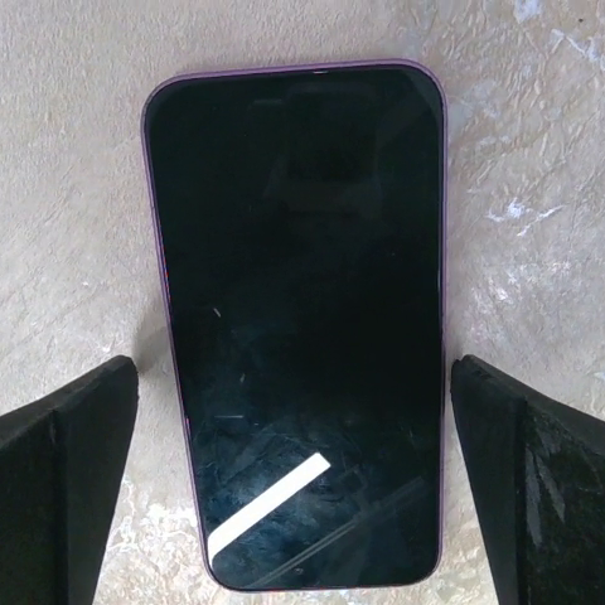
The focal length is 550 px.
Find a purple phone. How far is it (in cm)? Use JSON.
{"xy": [295, 151], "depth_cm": 12.8}
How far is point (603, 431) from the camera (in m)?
0.093
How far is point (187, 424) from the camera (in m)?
0.153
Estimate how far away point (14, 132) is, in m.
0.136
